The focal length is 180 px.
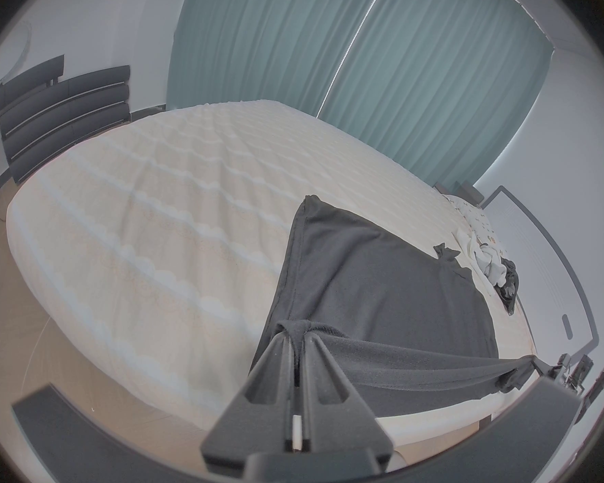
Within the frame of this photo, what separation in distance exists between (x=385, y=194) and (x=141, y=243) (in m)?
0.62

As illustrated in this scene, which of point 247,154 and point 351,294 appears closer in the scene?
point 351,294

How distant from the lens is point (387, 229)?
389 millimetres

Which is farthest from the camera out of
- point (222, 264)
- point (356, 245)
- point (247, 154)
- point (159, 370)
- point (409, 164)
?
point (409, 164)

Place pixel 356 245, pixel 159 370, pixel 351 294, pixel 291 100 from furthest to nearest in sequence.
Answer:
pixel 291 100, pixel 356 245, pixel 351 294, pixel 159 370

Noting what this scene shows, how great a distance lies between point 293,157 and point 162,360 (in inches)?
18.85

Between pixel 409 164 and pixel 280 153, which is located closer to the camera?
pixel 280 153

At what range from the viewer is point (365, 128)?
4.424 ft

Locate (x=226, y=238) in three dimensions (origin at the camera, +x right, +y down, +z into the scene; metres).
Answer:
(-0.092, -0.004, 0.207)

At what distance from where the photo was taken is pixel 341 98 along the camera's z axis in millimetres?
1224

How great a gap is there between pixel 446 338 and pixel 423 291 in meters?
0.09

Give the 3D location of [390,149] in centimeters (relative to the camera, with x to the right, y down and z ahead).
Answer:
(80.9, -83.9, 142.3)

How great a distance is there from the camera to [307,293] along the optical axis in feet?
0.65

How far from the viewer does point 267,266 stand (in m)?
0.21

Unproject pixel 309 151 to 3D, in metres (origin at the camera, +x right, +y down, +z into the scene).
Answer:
(0.024, -0.286, 0.527)

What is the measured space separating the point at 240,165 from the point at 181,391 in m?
0.36

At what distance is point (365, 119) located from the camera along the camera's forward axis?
1.30 meters

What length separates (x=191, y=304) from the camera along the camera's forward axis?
144mm

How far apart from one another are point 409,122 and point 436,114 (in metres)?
0.27

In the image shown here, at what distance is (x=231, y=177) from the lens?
0.29 m

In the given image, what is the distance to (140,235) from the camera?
0.16m

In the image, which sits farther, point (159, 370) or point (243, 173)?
point (243, 173)

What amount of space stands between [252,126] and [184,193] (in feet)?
1.39
